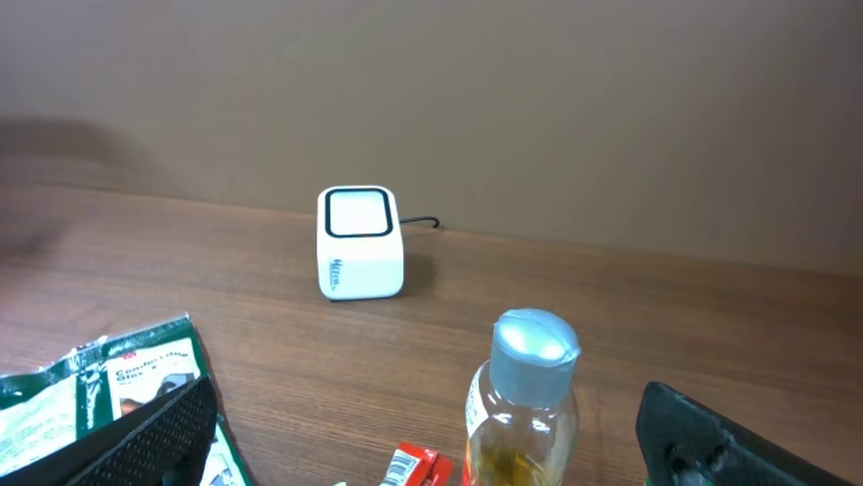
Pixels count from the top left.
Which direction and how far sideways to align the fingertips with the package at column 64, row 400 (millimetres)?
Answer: 266 to the left
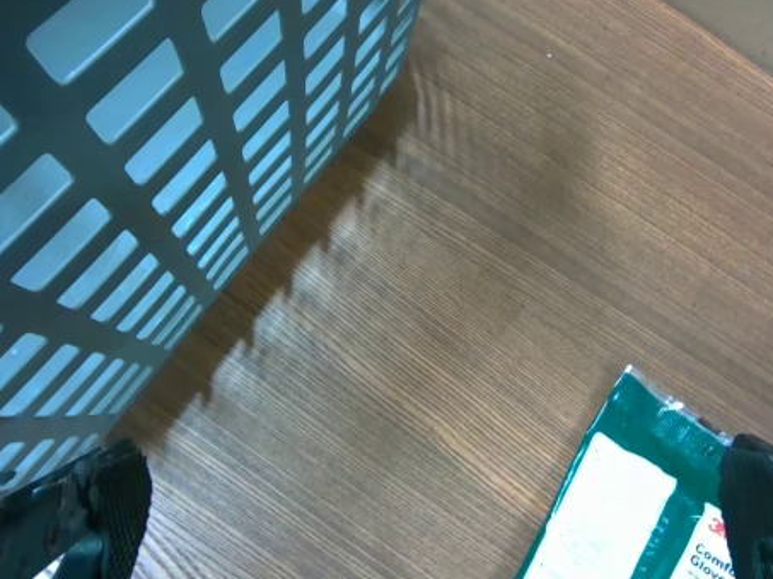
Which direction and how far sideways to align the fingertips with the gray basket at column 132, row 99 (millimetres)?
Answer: 69 to the left
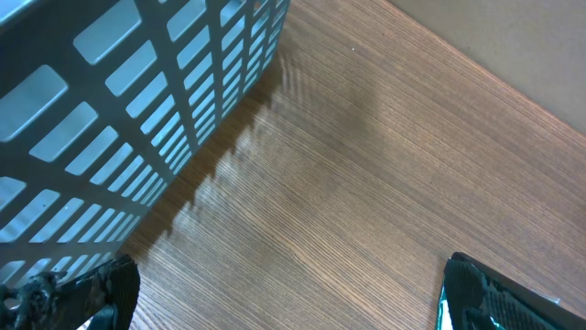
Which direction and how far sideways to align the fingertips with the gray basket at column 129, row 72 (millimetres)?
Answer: 69 to the left
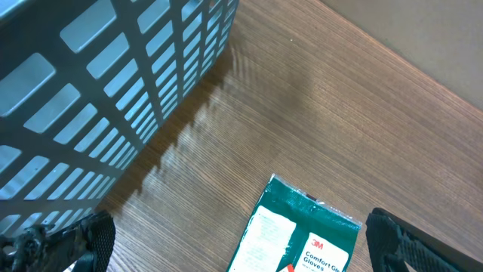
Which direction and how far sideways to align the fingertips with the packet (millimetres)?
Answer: 71 to the right
